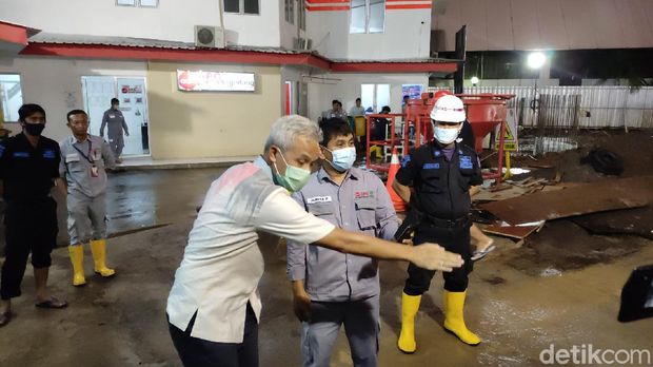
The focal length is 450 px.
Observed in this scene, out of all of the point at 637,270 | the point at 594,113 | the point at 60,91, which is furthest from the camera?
the point at 594,113

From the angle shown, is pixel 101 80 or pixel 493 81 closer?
pixel 101 80

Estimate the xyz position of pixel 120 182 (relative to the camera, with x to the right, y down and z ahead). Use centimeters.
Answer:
(-485, -1, 1049)

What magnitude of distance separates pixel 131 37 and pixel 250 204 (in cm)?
1339

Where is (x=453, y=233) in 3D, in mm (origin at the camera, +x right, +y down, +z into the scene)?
(916, 361, 3213)

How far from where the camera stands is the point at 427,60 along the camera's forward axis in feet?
57.2

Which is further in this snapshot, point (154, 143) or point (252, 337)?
point (154, 143)

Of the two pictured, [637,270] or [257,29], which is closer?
[637,270]

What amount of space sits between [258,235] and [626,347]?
329cm

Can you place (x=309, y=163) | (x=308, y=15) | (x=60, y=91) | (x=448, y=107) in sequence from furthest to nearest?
(x=308, y=15), (x=60, y=91), (x=448, y=107), (x=309, y=163)

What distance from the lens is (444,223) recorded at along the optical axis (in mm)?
3221

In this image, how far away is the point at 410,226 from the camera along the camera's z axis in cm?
278

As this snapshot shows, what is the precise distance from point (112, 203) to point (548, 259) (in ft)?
24.5

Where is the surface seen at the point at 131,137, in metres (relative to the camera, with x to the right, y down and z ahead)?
(-6.42, -1.51, 14.62)

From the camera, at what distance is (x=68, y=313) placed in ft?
13.5

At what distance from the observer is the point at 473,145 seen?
659 centimetres

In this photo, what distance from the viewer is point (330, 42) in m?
17.8

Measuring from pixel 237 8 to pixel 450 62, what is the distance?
333 inches

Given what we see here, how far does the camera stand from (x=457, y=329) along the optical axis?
11.8 feet

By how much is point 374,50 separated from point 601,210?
13351 millimetres

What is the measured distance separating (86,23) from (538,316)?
533 inches

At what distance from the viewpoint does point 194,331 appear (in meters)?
1.70

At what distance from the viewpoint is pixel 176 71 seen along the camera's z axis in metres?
13.2
